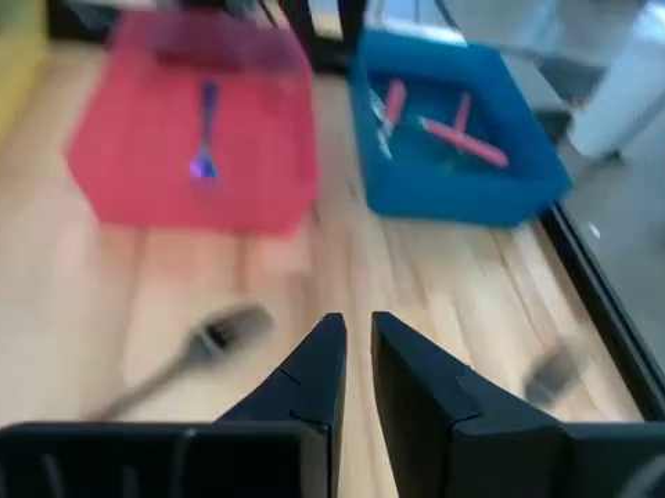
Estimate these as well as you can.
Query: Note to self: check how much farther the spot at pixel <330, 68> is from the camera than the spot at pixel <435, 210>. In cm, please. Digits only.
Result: 14.3
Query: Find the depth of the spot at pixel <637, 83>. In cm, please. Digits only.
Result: 191.4
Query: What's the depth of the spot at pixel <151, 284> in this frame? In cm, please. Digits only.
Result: 33.2
